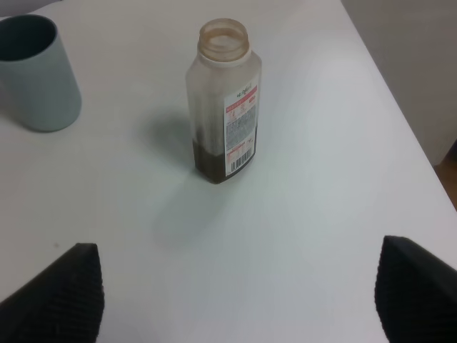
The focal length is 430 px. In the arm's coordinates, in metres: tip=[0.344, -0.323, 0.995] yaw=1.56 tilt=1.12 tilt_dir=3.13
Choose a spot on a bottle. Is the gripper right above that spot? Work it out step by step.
Bottle: pixel (222, 106)
Going straight down, the gripper lands: below the picture
Gap right in the picture: about -0.002 m
Gap up in the picture: about 0.205 m
Picture right, in the arm's axes = (cos(yaw), sin(yaw)) = (cos(1.56), sin(1.56)) = (0.011, 1.000)
Picture up, in the arm's axes = (-sin(yaw), cos(yaw)) = (-1.000, 0.011)
Move = gap right * picture right + gap up * picture up = -0.002 * (0.011, 1.000) + 0.205 * (-1.000, 0.011) = (-0.205, 0.000) m
Goal = tip + move = (0.344, -0.323) + (-0.205, 0.000) = (0.139, -0.323) m
Distance to move = sqrt((-0.205)^2 + 0.000^2) = 0.205 m
Lined up (within 0.02 m)? 0.205 >= 0.02, so no
